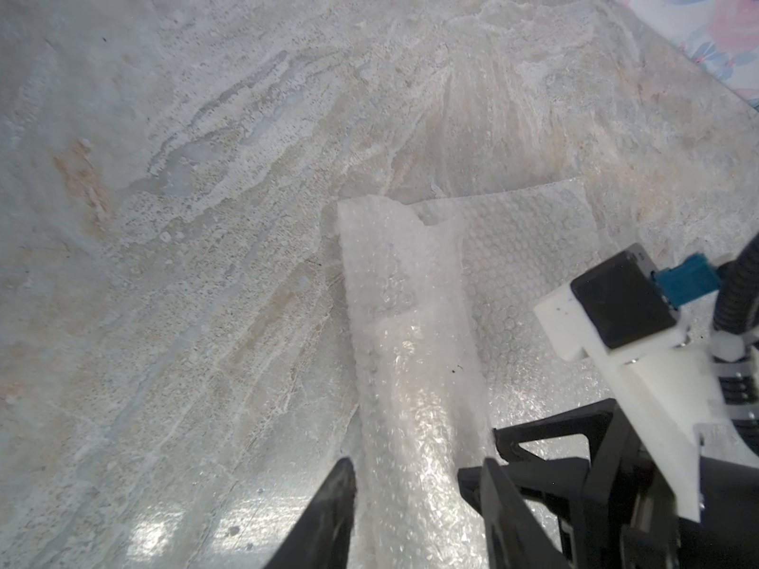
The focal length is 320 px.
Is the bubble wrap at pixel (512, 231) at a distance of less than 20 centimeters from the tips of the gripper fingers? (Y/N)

N

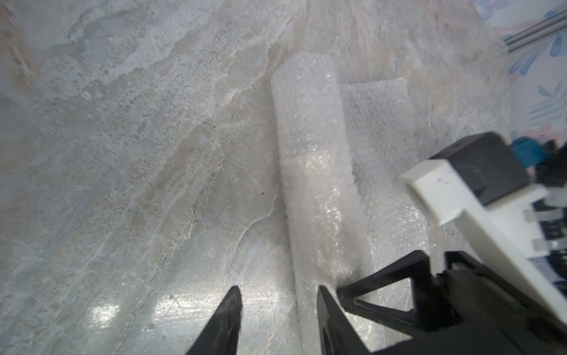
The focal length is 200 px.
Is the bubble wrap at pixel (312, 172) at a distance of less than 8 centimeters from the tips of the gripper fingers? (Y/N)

N

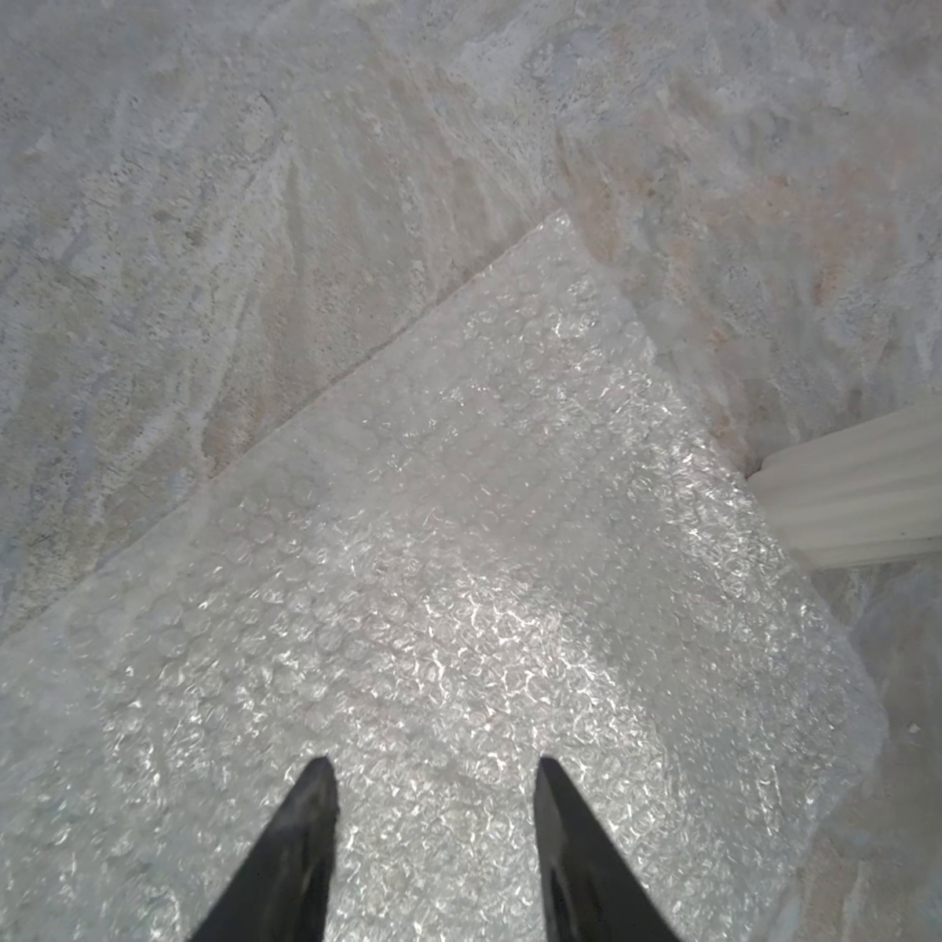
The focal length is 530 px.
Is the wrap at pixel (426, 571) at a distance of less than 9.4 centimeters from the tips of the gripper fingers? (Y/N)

N

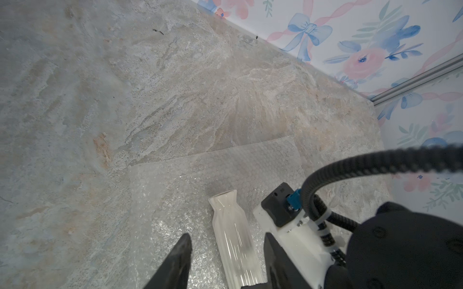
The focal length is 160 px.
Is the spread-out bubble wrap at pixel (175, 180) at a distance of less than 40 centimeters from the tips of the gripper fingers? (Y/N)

Y

